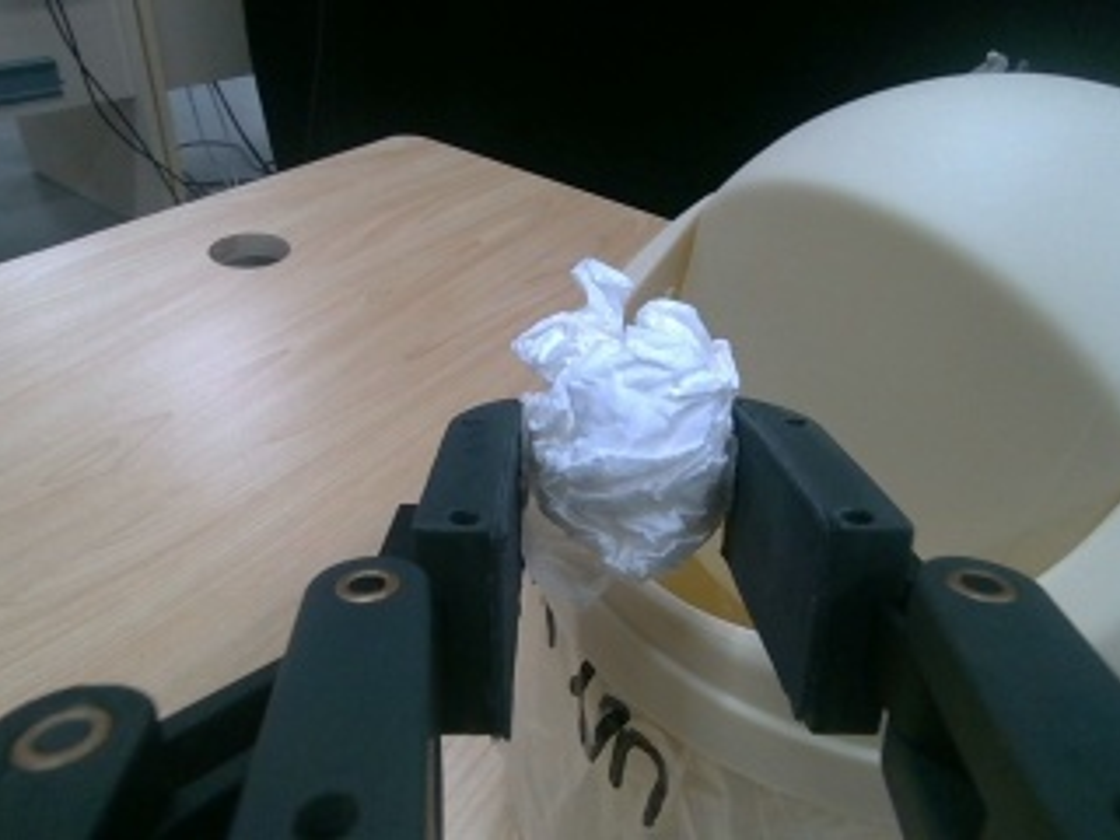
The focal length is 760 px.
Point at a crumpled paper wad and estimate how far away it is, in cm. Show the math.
Pixel: (631, 421)
Opposite edges: (524, 336), (726, 499)
Size in pixels = sqrt((726 - 524)^2 + (499 - 336)^2) = 260 px
True size ≈ 3.6 cm
Distance from the camera = focal length * true size / size in pixels = 760 * 3.6 / 260 = 10.5 cm
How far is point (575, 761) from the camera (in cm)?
14.5
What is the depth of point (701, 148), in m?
1.074
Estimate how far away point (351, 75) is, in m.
1.395
